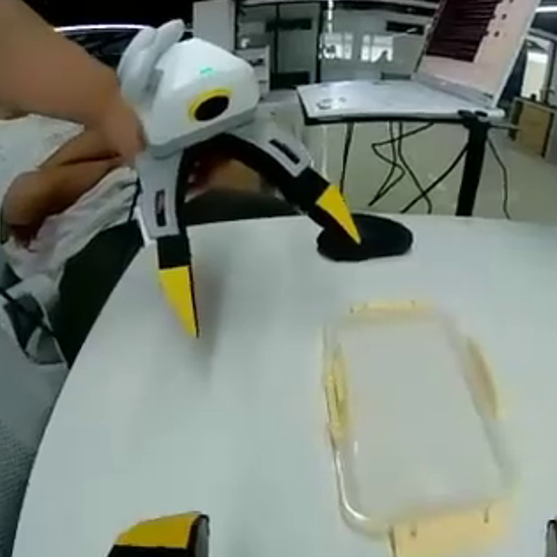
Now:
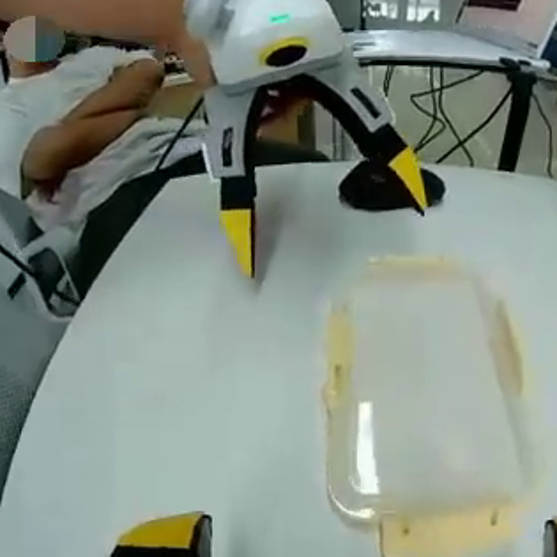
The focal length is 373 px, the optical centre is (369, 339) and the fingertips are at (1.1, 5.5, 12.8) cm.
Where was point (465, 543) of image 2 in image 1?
[464, 539]
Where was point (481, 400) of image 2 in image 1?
[462, 423]
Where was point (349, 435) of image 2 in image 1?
[353, 459]
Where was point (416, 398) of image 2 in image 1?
[406, 425]
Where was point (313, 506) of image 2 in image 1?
[323, 522]
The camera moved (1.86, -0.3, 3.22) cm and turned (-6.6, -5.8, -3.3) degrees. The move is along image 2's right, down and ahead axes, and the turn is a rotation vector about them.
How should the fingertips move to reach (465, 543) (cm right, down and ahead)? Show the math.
Same point in image 1: (464, 539)
Lens distortion: too large to triangulate
Depth by eye ≈ 15.5 cm
Right of the camera ≈ 4.6 cm
Down from the camera ≈ 9.7 cm
Offset = (right, down, depth) − fingertips = (4.6, 9.7, 15.5) − (1.1, 5.5, 12.8) = (3.5, 4.2, 2.7) cm
Would the fingertips close on that exact spot? no
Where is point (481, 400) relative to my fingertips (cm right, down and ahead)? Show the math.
Same point in image 1: (462, 423)
Lens distortion: too large to triangulate
Depth by eye ≈ 20.7 cm
Right of the camera ≈ 6.5 cm
Down from the camera ≈ 3.5 cm
Offset = (right, down, depth) − fingertips = (6.5, 3.5, 20.7) − (1.1, 5.5, 12.8) = (5.4, -2.0, 7.9) cm
Would the fingertips close on that exact spot? no
